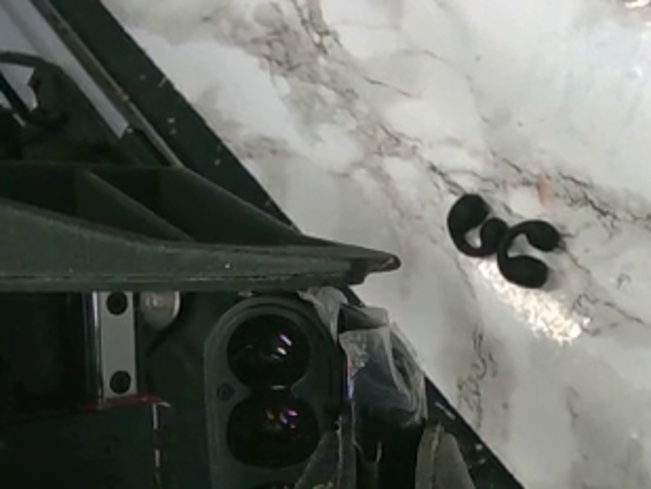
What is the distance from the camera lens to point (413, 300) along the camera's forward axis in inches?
14.01

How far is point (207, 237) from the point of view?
0.621 feet

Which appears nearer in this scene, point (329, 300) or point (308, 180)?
point (329, 300)

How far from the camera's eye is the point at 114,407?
0.205 metres

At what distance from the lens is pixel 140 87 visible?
0.490 metres

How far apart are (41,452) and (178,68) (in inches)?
12.30

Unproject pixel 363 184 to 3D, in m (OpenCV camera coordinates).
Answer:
(0.018, -0.027, 0.381)

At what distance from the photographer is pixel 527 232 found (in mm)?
315

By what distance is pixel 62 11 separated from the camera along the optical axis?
54.6cm

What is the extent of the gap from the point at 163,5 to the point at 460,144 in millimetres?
215

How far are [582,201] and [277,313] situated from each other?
19.7 centimetres

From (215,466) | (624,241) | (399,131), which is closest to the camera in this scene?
(215,466)

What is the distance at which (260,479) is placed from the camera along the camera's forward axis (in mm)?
150

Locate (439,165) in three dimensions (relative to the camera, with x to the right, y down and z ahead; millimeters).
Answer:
(49, -33, 355)

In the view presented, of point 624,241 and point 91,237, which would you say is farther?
point 624,241

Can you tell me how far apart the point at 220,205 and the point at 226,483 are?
6.7 centimetres

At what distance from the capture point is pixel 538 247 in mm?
314

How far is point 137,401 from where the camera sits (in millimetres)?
210

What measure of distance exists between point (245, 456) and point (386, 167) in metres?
0.238

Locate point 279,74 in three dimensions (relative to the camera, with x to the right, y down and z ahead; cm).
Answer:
(-2.1, -8.2, 42.2)

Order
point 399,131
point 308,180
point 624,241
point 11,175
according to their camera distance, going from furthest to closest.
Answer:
point 308,180 → point 399,131 → point 624,241 → point 11,175

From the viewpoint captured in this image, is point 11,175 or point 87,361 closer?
point 11,175

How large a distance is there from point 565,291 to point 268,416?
0.191m
